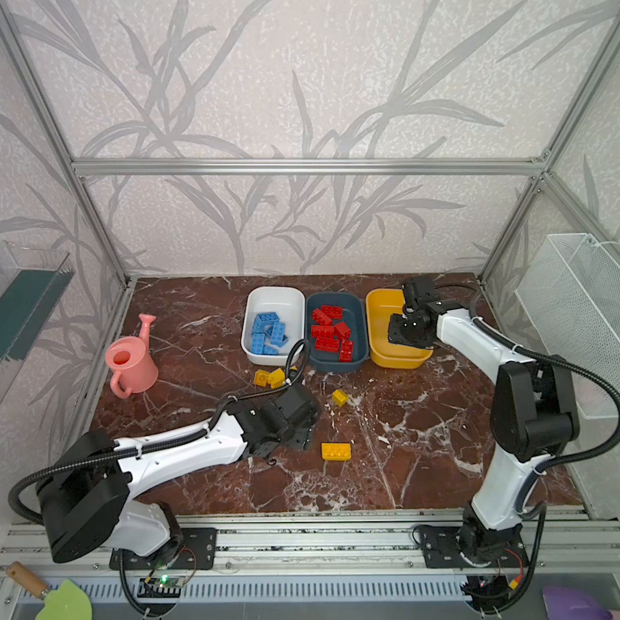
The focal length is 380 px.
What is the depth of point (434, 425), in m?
0.92
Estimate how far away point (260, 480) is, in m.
0.84
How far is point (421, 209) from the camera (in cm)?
109.0
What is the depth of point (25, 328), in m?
0.64
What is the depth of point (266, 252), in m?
1.21
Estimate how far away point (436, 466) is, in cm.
85.7
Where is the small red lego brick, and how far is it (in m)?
(342, 330), 1.061 m
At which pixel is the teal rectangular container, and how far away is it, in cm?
(354, 307), 109.1 cm
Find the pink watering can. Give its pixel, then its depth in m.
(136, 371), 0.891 m
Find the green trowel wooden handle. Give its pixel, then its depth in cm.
(30, 581), 70.2 cm
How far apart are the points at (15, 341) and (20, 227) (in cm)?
33.0
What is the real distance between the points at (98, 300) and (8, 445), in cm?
47.9
